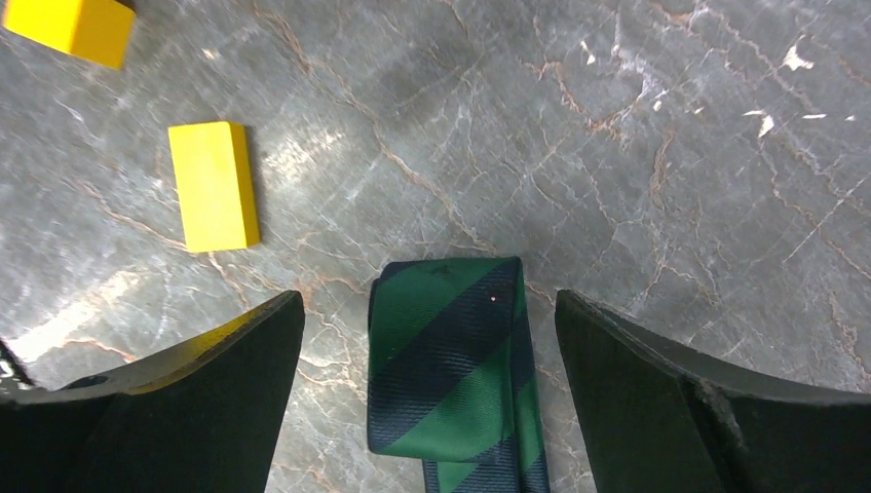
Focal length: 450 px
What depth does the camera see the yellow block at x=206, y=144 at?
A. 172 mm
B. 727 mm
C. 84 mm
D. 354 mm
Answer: A. 172 mm
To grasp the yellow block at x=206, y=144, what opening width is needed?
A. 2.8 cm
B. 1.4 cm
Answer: A. 2.8 cm
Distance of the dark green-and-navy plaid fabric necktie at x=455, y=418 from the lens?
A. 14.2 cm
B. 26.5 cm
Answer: A. 14.2 cm
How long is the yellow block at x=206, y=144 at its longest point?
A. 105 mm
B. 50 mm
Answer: B. 50 mm
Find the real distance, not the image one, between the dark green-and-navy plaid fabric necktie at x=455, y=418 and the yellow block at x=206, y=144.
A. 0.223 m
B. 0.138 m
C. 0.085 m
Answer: B. 0.138 m
